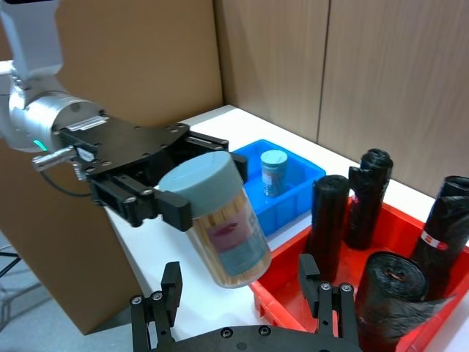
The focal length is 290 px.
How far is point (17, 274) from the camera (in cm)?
130.2
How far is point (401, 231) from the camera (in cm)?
41.3
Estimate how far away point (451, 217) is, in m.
0.311
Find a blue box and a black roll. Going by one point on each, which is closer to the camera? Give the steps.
Blue box: pixel (275, 212), depth ≈ 47.2 cm
Black roll: pixel (331, 188), depth ≈ 32.0 cm
Depths: 32.0 < 47.2
Answer: black roll
